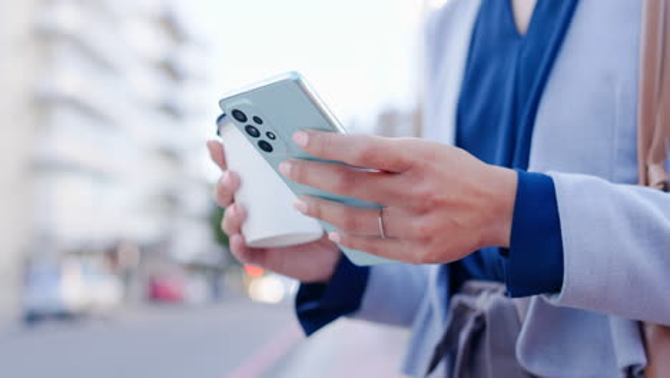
| the white coffee cup at x=264, y=196 observed depth (inches) | 32.6 |
| deeper object, the point at x=443, y=302 vs the point at x=378, y=178 | point at x=443, y=302 |
| the point at x=531, y=63/the smartphone at x=278, y=129 closer to camera | smartphone at x=278, y=129 |
| sensor-to-point at x=622, y=244 distance (inches) | 26.7 |
| direct distance the smartphone at x=278, y=129–the white coffee cup at x=264, y=196 (inches) | 5.5 |
